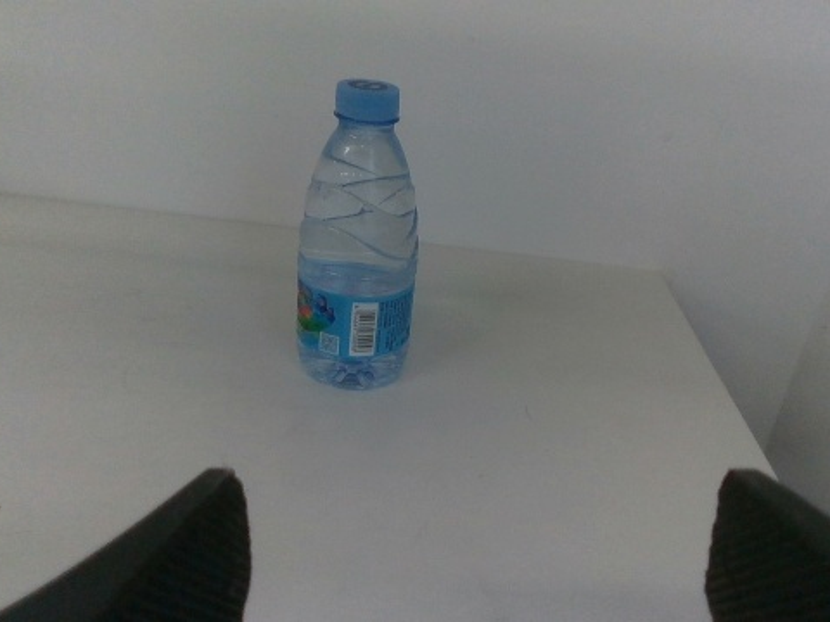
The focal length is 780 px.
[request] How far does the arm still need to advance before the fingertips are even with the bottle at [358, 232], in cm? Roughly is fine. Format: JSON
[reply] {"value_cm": 30}
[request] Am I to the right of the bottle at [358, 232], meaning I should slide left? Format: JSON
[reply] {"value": true}
